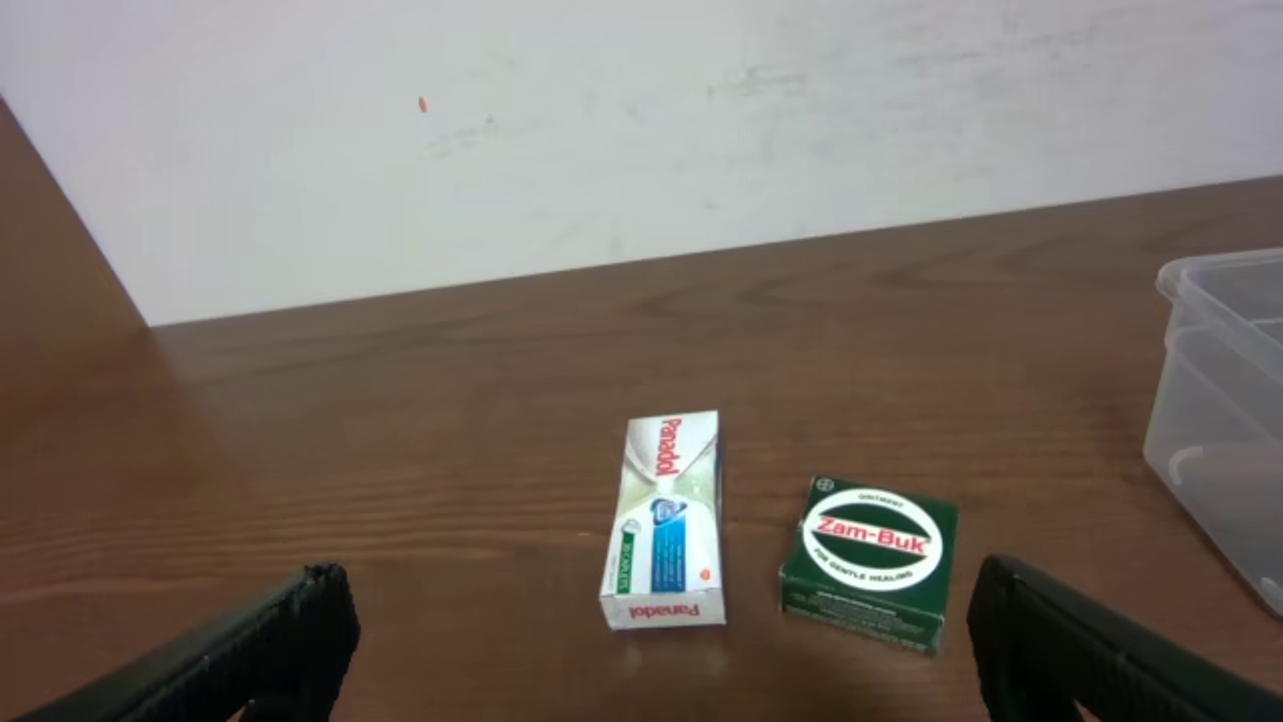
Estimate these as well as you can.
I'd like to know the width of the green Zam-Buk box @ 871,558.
61 mm
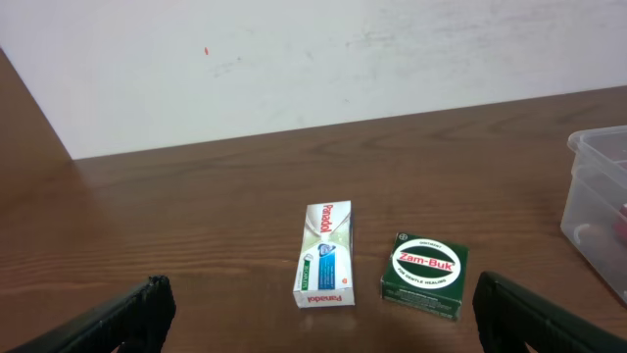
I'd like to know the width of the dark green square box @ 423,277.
61 mm
